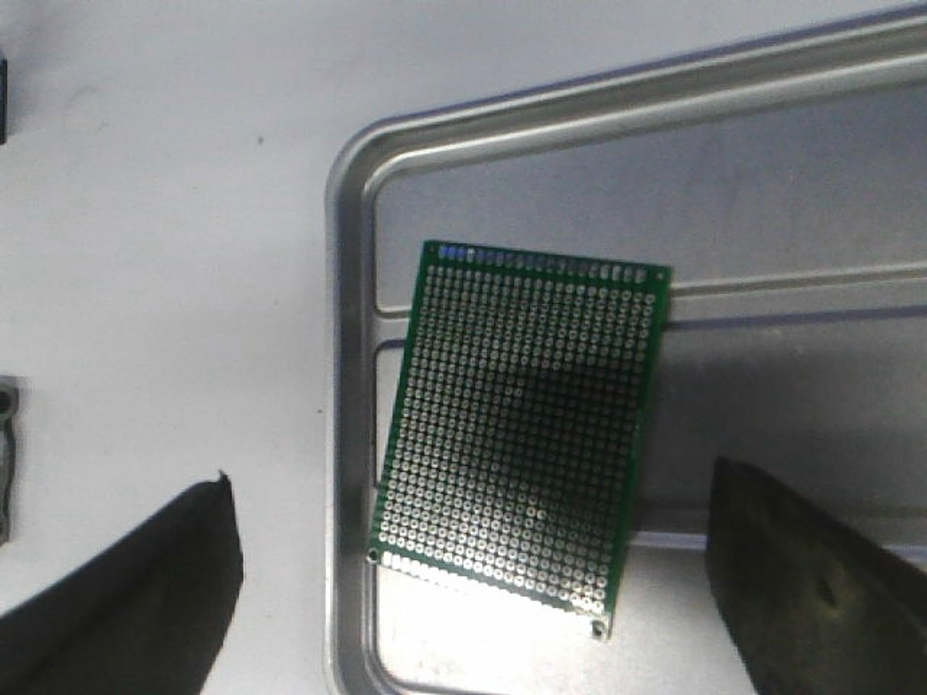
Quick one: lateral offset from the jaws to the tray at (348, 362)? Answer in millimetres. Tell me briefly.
32mm left to line up with the tray at (348, 362).
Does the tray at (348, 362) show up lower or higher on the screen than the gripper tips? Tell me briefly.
In the photo, the tray at (348, 362) appears higher than the gripper tips.
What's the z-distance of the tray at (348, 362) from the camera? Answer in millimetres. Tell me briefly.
That's 182mm.
